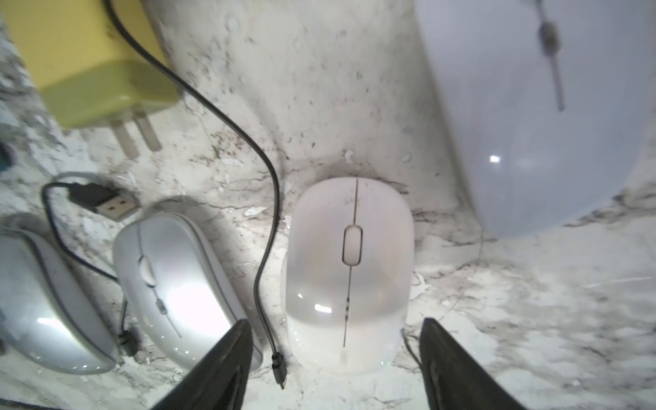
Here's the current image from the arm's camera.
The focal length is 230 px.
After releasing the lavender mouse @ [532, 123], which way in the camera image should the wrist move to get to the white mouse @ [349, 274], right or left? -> left
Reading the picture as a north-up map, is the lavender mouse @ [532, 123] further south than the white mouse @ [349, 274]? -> no
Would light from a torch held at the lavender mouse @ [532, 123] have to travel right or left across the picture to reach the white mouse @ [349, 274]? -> left
